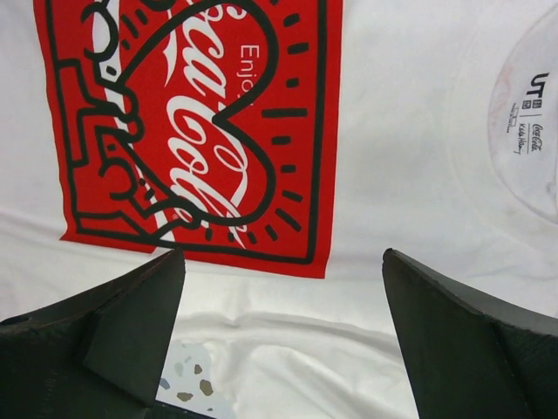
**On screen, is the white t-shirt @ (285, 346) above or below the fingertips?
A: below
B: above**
A: below

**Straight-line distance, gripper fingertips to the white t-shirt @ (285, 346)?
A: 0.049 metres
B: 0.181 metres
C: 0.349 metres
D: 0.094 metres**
B: 0.181 metres

